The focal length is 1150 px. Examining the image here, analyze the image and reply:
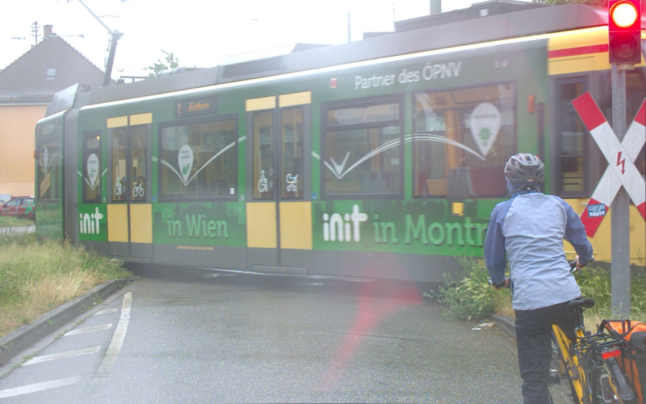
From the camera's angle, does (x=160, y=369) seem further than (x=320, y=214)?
No

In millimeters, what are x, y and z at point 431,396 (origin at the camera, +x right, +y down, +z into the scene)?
(781, 1400, 8169)

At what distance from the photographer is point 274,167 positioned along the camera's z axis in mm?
15945

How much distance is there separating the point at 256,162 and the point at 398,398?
900 cm

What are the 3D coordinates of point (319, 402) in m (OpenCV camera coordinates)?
(-0.01, 1.40, 7.93)

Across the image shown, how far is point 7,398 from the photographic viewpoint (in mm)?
8490

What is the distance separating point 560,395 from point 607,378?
263 millimetres

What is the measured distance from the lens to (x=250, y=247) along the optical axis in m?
16.6

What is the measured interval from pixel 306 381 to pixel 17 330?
352cm

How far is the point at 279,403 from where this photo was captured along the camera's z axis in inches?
313

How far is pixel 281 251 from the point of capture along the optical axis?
16.1 meters

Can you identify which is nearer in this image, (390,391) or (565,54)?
(390,391)

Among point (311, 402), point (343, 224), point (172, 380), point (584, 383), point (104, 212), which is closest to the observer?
point (584, 383)

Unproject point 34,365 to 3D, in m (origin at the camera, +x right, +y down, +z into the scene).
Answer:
(-2.36, 1.37, 9.47)

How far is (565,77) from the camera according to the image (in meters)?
12.1

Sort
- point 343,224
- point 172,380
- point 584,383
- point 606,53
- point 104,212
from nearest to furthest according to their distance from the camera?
point 584,383 → point 172,380 → point 606,53 → point 343,224 → point 104,212

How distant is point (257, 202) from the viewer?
1641cm

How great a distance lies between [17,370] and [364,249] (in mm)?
6116

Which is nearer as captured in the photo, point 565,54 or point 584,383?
point 584,383

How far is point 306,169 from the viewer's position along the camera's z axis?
15.5 meters

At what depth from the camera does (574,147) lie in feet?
38.9

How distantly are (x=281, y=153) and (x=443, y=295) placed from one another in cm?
448

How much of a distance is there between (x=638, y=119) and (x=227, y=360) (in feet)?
16.2
